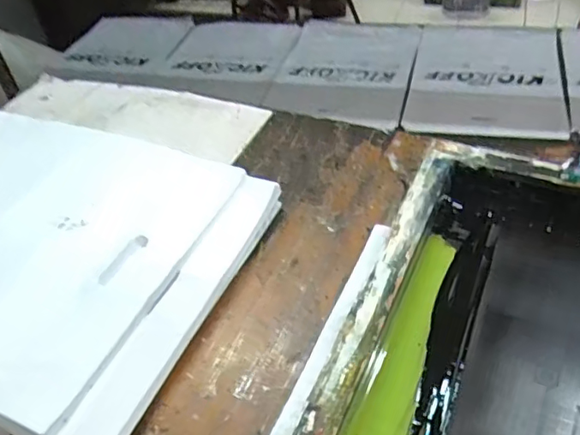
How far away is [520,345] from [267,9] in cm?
246.3

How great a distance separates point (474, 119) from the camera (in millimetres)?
1369

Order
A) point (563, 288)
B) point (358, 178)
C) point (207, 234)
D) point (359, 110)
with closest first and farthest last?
1. point (563, 288)
2. point (207, 234)
3. point (358, 178)
4. point (359, 110)

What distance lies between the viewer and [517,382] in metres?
0.49

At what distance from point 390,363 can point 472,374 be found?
0.07 meters

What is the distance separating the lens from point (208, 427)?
50.2 cm

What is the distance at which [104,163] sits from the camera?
67.3cm

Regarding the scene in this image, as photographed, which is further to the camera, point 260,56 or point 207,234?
point 260,56

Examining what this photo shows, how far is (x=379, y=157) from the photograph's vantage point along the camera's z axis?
2.475 feet

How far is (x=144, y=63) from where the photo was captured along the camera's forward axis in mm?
1759

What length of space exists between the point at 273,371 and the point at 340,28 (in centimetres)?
144.8

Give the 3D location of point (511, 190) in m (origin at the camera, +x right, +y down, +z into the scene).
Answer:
(0.250, -0.031, 0.635)

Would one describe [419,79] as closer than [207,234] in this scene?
No

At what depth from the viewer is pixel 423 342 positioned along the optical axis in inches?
20.97

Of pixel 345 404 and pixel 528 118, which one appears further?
pixel 528 118

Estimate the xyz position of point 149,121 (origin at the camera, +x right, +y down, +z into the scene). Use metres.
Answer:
(-0.213, -0.146, 0.842)

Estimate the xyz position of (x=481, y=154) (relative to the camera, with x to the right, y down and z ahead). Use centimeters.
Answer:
(23.0, -7.6, 67.1)

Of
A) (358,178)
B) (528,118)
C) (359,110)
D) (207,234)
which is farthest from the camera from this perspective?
(359,110)

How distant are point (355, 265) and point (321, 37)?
1.27 metres

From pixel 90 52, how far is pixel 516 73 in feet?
4.26

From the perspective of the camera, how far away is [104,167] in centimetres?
66.7

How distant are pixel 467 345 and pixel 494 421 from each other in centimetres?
7.5

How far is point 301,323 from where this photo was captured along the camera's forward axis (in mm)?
573
